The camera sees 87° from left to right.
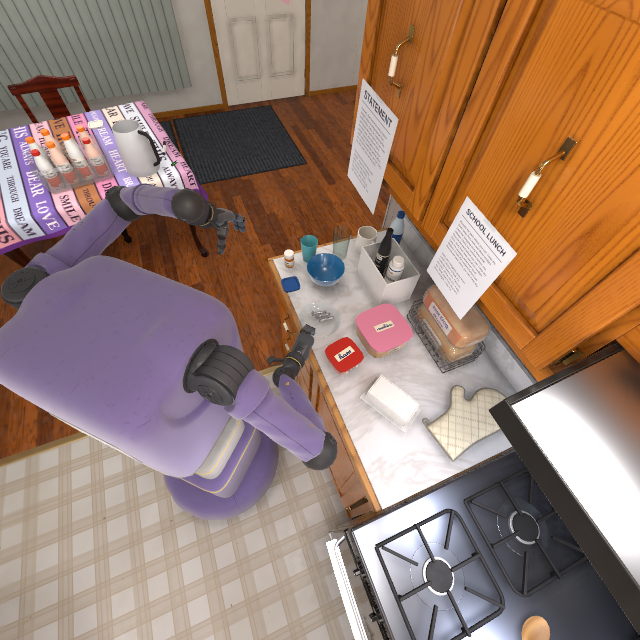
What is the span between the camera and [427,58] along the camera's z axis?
669 mm

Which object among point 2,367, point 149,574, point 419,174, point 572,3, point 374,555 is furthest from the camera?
point 149,574

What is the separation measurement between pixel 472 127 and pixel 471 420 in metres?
0.826

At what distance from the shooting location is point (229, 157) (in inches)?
130.87

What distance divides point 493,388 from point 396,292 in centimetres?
46.9

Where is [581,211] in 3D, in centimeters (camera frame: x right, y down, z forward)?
(37.8, -15.7, 48.4)

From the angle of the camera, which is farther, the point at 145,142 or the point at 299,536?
the point at 145,142

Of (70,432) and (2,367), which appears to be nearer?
(2,367)

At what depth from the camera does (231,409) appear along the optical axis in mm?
695

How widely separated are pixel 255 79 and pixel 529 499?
4429mm

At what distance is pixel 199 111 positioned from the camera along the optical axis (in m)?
3.764

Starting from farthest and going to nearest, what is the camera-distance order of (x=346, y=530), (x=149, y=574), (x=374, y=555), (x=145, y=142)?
(x=145, y=142) > (x=149, y=574) > (x=346, y=530) > (x=374, y=555)

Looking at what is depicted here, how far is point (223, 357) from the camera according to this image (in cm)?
67.5

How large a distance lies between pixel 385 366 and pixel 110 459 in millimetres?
1608

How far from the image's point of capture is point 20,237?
5.787ft

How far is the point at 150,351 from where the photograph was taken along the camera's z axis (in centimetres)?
64.9

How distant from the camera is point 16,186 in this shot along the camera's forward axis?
1842mm

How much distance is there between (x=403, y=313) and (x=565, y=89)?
891mm

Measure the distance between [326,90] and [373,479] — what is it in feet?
14.865

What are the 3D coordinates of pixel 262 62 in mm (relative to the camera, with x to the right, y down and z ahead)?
(-622, -2786, 3628)

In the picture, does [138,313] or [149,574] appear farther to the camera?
[149,574]

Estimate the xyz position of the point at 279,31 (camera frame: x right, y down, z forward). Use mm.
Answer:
(-419, -2982, 3466)

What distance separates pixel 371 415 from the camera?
1078 millimetres
